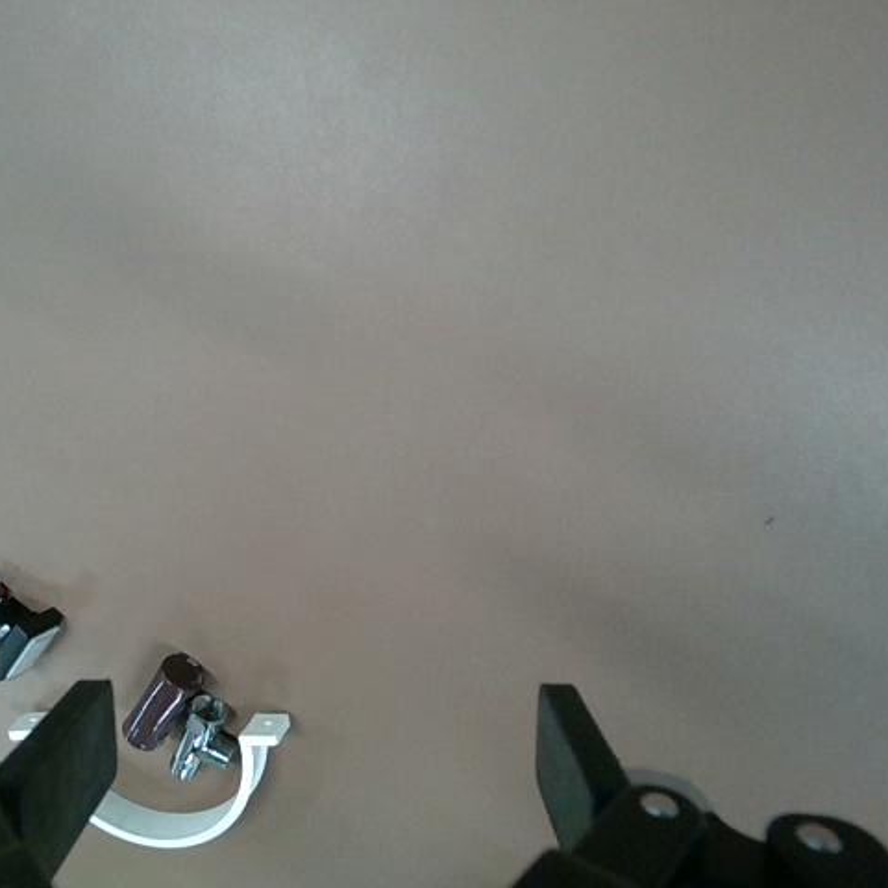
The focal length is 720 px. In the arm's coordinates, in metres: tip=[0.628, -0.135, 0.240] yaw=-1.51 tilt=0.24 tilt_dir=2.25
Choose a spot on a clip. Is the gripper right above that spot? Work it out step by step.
Clip: pixel (185, 831)
Where the gripper would land: (436, 466)
Gap right in the image ≈ -0.168 m
Gap up in the image ≈ -0.260 m
Image right, in the arm's axes = (cos(yaw), sin(yaw)) = (cos(-1.51), sin(-1.51)) = (0.061, -0.998)
Image up, in the arm's axes = (-sin(yaw), cos(yaw)) = (0.998, 0.061)
Move = gap right * image right + gap up * image up = -0.168 * (0.061, -0.998) + (-0.260) * (0.998, 0.061) = (-0.270, 0.152) m
Goal = tip + move = (0.628, -0.135) + (-0.270, 0.152) = (0.358, 0.017) m
Distance to move = sqrt((-0.270)^2 + 0.152^2) = 0.310 m
Lined up (within 0.02 m)? 0.310 >= 0.02, so no
